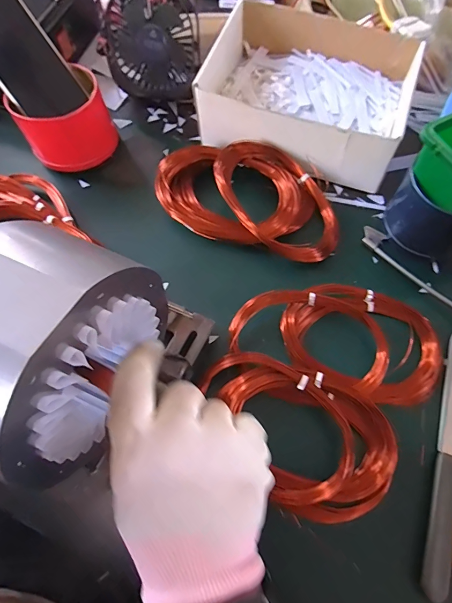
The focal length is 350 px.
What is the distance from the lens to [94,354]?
205 millimetres

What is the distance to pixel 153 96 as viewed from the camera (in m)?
0.55

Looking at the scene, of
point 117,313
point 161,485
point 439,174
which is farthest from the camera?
point 439,174

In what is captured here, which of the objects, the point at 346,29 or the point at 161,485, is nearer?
the point at 161,485

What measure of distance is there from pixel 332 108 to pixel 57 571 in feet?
2.12

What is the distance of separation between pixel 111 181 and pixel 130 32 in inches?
7.54

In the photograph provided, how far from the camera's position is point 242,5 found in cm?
50.4

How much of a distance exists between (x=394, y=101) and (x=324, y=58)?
0.370ft

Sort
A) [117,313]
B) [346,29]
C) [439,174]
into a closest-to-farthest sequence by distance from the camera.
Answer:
[117,313] < [439,174] < [346,29]

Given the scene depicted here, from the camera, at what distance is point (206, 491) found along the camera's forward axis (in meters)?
0.17

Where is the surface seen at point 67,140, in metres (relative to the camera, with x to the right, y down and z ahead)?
(-0.177, -0.176, 0.449)

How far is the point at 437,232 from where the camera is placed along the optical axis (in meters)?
0.37

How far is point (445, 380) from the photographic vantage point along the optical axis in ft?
1.11

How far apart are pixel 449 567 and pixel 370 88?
549 mm

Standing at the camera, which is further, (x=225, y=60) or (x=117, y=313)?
(x=225, y=60)

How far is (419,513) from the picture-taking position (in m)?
0.29

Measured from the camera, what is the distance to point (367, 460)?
11.54 inches

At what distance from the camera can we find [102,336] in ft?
0.69

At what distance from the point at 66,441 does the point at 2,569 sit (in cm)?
32.5

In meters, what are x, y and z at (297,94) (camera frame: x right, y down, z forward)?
(0.095, -0.257, 0.484)

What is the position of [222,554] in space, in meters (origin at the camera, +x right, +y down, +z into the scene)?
(-0.002, 0.141, 0.176)

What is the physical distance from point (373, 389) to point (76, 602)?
1.328ft
